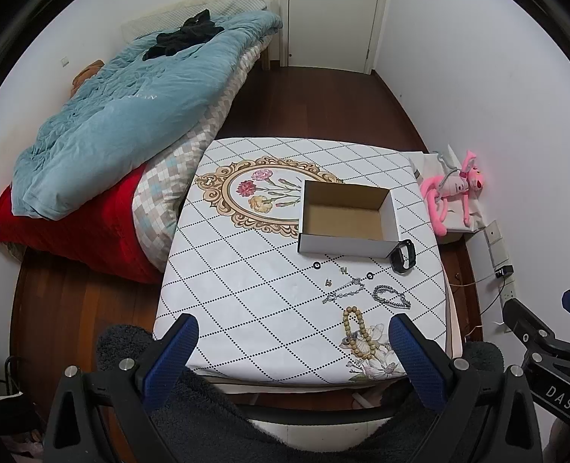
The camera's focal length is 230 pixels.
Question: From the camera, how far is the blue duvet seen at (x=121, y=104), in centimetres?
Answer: 43.1cm.

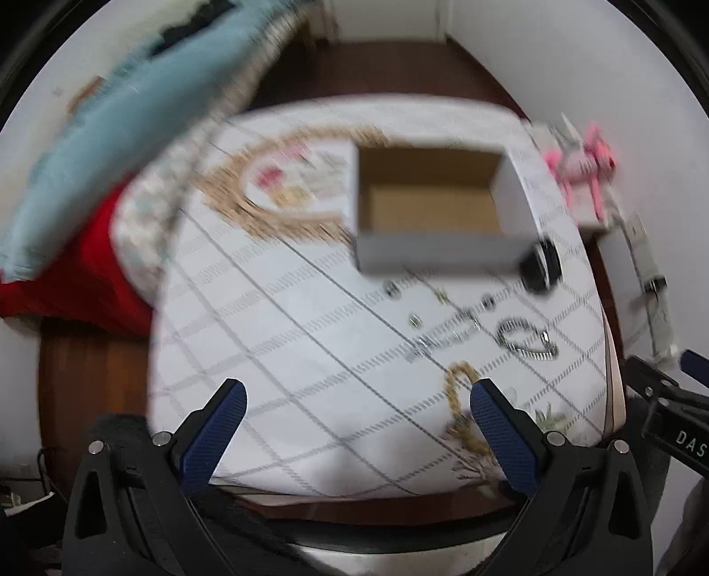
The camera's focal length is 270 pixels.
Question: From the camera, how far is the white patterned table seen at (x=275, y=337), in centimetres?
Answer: 26.2cm.

